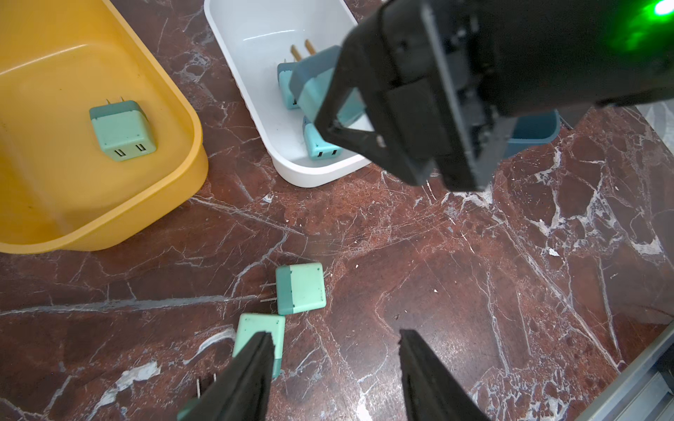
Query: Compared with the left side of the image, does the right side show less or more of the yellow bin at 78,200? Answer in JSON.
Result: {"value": "less"}
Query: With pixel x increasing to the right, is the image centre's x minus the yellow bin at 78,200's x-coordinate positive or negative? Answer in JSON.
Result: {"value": "positive"}
